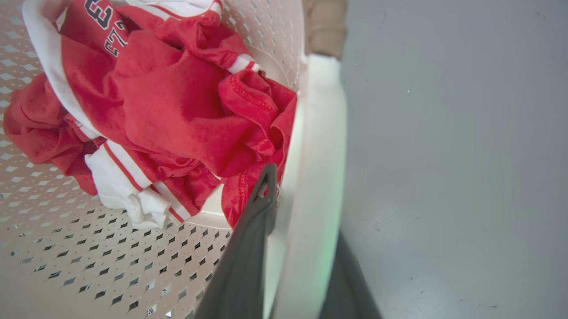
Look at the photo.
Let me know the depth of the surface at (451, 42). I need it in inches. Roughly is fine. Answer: roughly 14 in
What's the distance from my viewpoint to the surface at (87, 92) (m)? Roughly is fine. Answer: roughly 0.15 m
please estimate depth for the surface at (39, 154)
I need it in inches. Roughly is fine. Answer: roughly 7 in
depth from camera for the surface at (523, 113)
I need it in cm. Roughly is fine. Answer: roughly 34 cm
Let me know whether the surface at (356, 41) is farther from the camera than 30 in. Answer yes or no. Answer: no
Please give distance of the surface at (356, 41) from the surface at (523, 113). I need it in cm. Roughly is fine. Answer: roughly 30 cm
